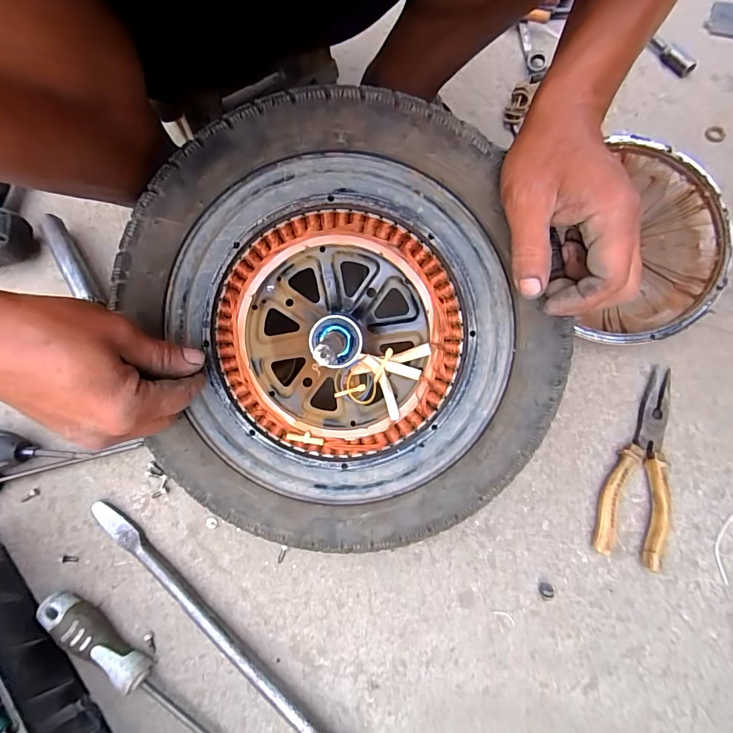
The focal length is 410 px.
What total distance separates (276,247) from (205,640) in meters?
0.350

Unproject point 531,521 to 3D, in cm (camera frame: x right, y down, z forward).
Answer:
(15.6, 14.6, 39.0)

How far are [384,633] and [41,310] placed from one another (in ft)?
1.173

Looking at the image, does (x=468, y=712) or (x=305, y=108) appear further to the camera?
(x=468, y=712)

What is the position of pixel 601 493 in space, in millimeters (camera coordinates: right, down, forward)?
(222, 120, 390)

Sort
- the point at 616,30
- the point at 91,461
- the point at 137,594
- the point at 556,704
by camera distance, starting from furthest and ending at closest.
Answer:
the point at 91,461
the point at 137,594
the point at 556,704
the point at 616,30

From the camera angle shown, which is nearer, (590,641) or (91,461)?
(590,641)

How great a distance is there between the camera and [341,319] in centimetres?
30.6

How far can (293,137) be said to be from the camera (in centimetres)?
29.7

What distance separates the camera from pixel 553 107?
26.0 centimetres

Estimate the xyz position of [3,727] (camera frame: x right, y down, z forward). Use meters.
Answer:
(-0.281, 0.280, 0.320)

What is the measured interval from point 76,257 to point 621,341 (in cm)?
61.4

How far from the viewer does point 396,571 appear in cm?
38.1

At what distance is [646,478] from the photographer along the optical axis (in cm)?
39.5

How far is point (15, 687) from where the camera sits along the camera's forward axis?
0.988ft

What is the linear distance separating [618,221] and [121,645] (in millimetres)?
501

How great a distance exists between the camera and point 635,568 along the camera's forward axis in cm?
37.3

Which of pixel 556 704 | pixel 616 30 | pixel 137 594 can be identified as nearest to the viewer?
pixel 616 30

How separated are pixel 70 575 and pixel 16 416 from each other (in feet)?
0.615

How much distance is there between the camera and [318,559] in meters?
0.389

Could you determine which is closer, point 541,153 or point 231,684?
point 541,153

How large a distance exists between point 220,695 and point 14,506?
0.915 feet

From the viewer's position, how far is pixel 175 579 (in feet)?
1.238
